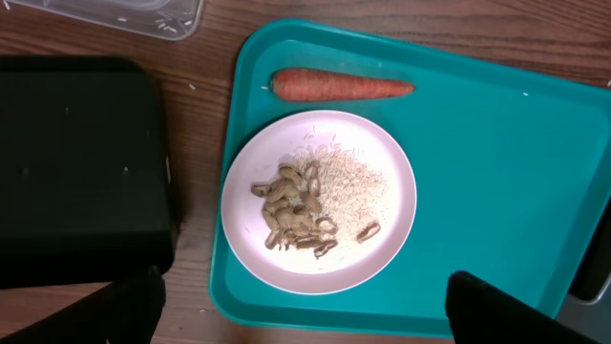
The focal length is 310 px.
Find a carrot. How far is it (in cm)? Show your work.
Location: (300, 84)
Edge pixels: (272, 84), (411, 84)
Size in pixels = 411 - 272 = 139 px
True size ≈ 12.5 cm
Depth = focal length * true size / size in pixels = 310 * 12.5 / 139 = 27.9 cm
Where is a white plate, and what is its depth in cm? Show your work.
Location: (304, 275)
Edge pixels: (221, 202), (415, 202)
Size in pixels = 415 - 221 = 194 px
True size ≈ 18.7 cm
Depth = focal length * true size / size in pixels = 310 * 18.7 / 194 = 29.9 cm
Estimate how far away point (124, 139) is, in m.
0.275
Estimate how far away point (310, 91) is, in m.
0.258
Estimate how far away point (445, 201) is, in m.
0.331
